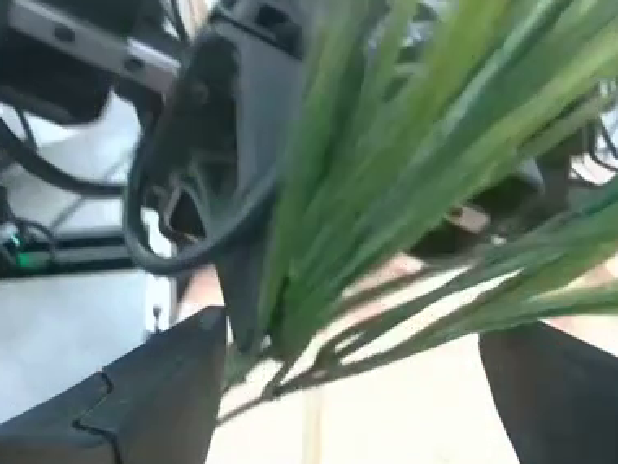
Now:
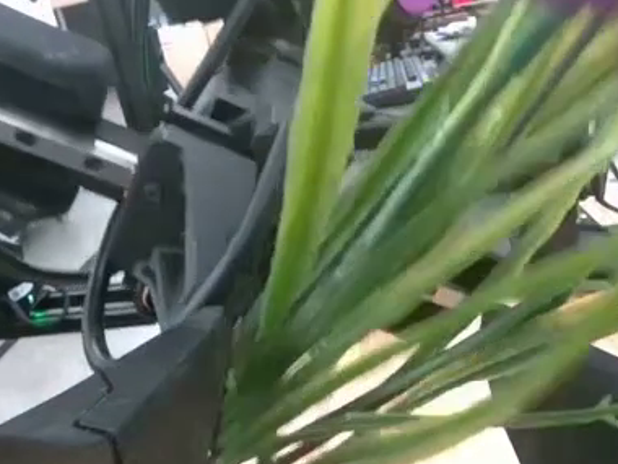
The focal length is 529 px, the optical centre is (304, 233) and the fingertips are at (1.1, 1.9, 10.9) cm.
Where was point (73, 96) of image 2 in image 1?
out of view
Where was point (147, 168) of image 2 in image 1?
[195, 67]
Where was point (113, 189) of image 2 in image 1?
[151, 93]
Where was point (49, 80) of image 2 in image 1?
out of view
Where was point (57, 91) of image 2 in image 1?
out of view
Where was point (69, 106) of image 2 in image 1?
out of view
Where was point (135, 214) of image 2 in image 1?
[182, 116]
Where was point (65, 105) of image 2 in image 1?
out of view
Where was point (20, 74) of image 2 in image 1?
out of view
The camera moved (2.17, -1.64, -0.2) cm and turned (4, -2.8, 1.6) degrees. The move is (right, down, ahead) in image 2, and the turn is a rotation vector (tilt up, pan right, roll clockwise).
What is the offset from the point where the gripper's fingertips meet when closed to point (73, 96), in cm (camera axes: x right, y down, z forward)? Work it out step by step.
Match in image 1: out of view, so can't triangulate
Estimated depth ≈ 15.7 cm
Right of the camera = (x - centre x) * depth / focal length = (73 - 304) * 15.7 / 529 = -6.9 cm
Down from the camera = (y - centre y) * depth / focal length = (96 - 233) * 15.7 / 529 = -4.1 cm
From the fingertips = (right, down, depth) - fingertips = (-6.9, -4.1, 15.7) - (1.1, 1.9, 10.9) = (-8.0, -6.0, 4.8) cm
Would closing now pinch that exact spot? no
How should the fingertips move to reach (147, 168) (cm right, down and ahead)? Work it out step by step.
Match in image 1: (195, 67)
Lens distortion: small
Without the rotation = (195, 67) rotated by (-4, 2.8, -1.6) degrees = (220, 111)
Disparity in x = 220 - 147 = 73 px
Pixels from centre = 220 - 304 = -84 px
Depth = (focal length * move right - pixels from centre * move ahead) / disparity = (529 * 2.17 - (-84) * (-0.2)) / 73 = (1147.93 - 16.8) / 73 = 1131.13 / 73 = 15.5 cm
Right of the camera = (x - centre x) * depth / focal length = (147 - 304) * 15.5 / 529 = -4.6 cm
Down from the camera = (y - centre y) * depth / focal length = (168 - 233) * 15.5 / 529 = -1.9 cm
From the fingertips = (right, down, depth) - fingertips = (-4.6, -1.9, 15.5) - (1.1, 1.9, 10.9) = (-5.7, -3.8, 4.6) cm
Would closing now pinch that exact spot? no
